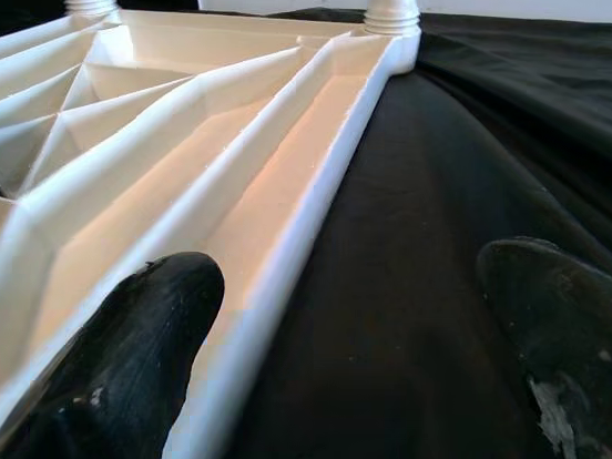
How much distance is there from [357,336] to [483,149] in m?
0.150

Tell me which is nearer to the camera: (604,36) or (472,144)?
(472,144)

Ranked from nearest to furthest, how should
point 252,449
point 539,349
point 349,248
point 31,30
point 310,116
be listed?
point 539,349
point 252,449
point 349,248
point 310,116
point 31,30

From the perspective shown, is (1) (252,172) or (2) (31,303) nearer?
(2) (31,303)

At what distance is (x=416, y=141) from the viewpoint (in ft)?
0.898

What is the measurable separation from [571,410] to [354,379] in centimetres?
8.5

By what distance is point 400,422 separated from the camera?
137 mm

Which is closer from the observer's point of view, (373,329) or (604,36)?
(373,329)

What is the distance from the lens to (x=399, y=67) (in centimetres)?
36.0

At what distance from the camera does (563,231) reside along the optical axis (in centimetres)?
20.3

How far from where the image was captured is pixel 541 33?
17.35 inches

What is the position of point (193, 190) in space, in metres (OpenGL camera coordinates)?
(-0.048, 0.017, -0.191)

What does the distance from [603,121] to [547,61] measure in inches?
5.04

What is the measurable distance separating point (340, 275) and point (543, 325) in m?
0.115

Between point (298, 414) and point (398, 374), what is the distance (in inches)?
1.45

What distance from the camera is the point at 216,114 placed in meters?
0.302

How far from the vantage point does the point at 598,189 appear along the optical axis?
227 mm

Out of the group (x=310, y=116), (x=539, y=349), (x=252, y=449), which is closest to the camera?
(x=539, y=349)

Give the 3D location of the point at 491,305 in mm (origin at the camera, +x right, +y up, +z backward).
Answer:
(41, -17, -96)

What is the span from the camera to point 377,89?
1.028 ft

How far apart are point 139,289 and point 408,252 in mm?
143

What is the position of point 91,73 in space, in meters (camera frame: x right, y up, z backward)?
(-0.164, 0.119, -0.337)

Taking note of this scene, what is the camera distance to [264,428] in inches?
5.26
